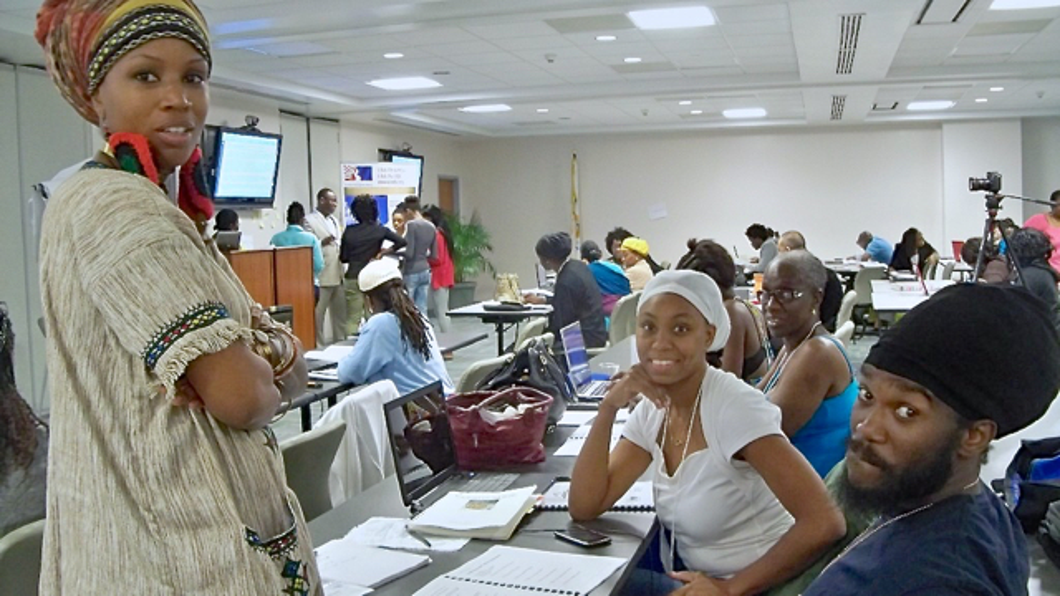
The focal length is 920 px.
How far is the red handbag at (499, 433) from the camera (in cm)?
267.2
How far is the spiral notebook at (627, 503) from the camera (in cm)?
235.0
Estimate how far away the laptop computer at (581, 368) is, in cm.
396.3
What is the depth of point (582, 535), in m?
2.070
